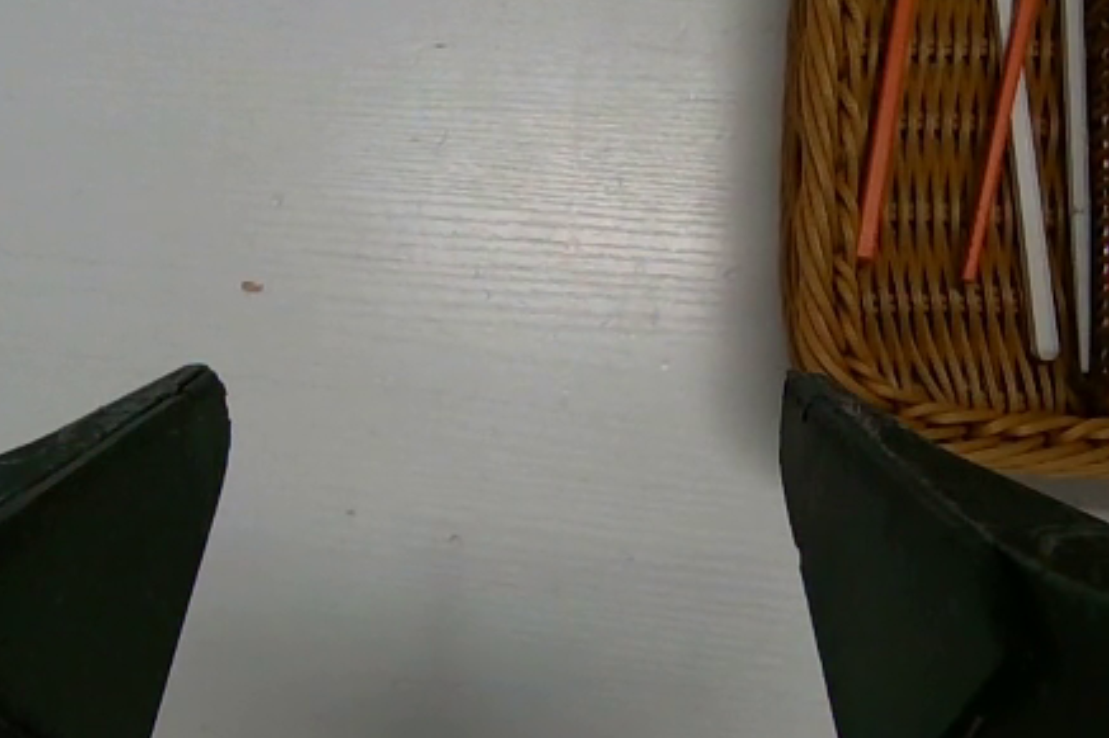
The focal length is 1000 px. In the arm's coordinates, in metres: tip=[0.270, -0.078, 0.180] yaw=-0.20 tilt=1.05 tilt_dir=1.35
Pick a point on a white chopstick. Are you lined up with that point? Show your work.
White chopstick: at (1023, 150)
Where the gripper would land if lowered straight down: (501, 422)
Error right in the image: about 0.164 m
Error up in the image: about 0.084 m
Image right, in the arm's axes = (cos(yaw), sin(yaw)) = (cos(-0.20), sin(-0.20)) = (0.980, -0.199)
Image up, in the arm's axes = (-sin(yaw), cos(yaw)) = (0.199, 0.980)
Move = error right * image right + error up * image up = 0.164 * (0.980, -0.199) + 0.084 * (0.199, 0.980) = (0.177, 0.050) m
Target = tip + move = (0.270, -0.078) + (0.177, 0.050) = (0.447, -0.028) m
Distance to move = sqrt(0.177^2 + 0.050^2) = 0.184 m
Lined up (within 0.02 m)? 0.184 >= 0.02, so no
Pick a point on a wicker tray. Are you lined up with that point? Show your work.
Wicker tray: at (927, 346)
Where the gripper would land if lowered straight down: (501, 422)
Error right in the image: about 0.133 m
Error up in the image: about 0.023 m
Image right, in the arm's axes = (cos(yaw), sin(yaw)) = (cos(-0.20), sin(-0.20)) = (0.980, -0.199)
Image up, in the arm's axes = (-sin(yaw), cos(yaw)) = (0.199, 0.980)
Move = error right * image right + error up * image up = 0.133 * (0.980, -0.199) + 0.023 * (0.199, 0.980) = (0.135, -0.004) m
Target = tip + move = (0.270, -0.078) + (0.135, -0.004) = (0.405, -0.082) m
Distance to move = sqrt(0.135^2 + (-0.004)^2) = 0.135 m
Lined up (within 0.02 m)? 0.135 >= 0.02, so no
